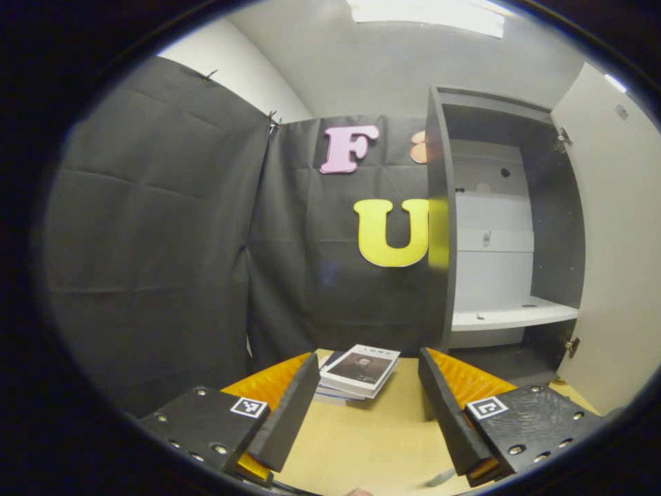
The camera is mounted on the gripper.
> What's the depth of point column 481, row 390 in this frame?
The camera is 0.074 meters from point column 481, row 390.
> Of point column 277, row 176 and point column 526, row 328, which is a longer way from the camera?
Looks like point column 277, row 176.
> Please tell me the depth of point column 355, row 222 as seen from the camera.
Somewhere near 1.042 meters.
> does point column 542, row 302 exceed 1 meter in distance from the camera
no
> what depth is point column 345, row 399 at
Its depth is about 0.509 meters.
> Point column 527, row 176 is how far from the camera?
Around 0.550 meters.
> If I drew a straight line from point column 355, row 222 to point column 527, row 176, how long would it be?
Best guess: 0.817 meters.
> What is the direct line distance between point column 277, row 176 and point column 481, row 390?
Best guess: 1.299 meters.
